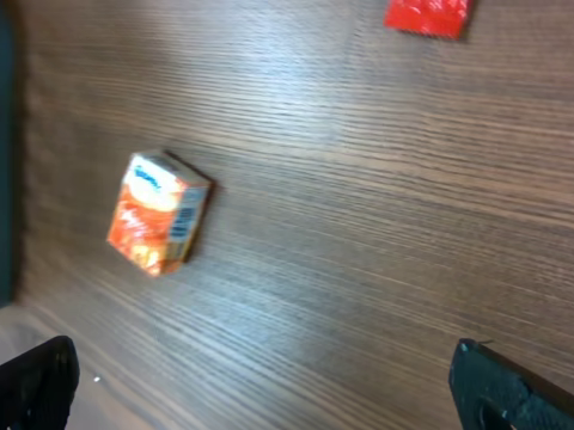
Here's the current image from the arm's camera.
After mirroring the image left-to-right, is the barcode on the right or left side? Right
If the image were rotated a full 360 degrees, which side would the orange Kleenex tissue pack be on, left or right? Left
